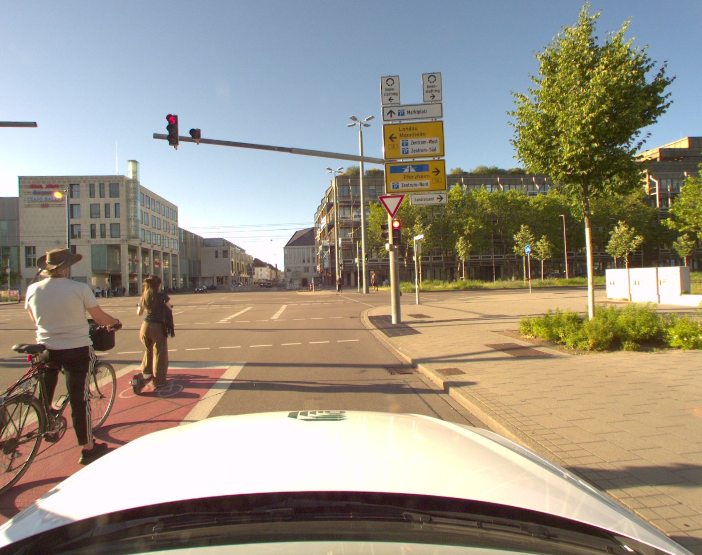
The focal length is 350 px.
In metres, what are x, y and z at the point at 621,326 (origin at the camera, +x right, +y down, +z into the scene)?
(4.94, 0.90, 7.11)

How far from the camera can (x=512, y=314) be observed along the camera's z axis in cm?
1260

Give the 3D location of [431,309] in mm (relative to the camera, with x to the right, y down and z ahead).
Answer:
(3338, 1341, 15391)

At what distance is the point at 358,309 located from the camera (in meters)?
16.6

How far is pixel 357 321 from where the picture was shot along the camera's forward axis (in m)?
12.2

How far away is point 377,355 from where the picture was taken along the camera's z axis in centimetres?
705

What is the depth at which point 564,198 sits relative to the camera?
8.17m

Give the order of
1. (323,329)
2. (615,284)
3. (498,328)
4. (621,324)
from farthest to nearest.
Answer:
(615,284), (323,329), (498,328), (621,324)

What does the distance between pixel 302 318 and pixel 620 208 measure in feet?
230

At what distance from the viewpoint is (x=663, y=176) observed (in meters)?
77.4

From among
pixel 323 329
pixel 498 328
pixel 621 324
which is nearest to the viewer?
pixel 621 324

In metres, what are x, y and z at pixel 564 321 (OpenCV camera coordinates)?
(4.93, 1.01, 8.84)

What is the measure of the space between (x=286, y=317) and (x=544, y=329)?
872 cm

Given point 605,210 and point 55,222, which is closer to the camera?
point 55,222

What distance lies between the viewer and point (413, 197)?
11372 millimetres

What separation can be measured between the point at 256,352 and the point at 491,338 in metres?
5.13

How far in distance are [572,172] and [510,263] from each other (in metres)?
63.6

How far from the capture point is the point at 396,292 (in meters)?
30.3

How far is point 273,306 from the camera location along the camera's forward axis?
64.5ft

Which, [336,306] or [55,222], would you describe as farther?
[55,222]

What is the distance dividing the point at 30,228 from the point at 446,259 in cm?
7506

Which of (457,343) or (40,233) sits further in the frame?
(40,233)

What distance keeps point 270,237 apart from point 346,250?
34.6 m
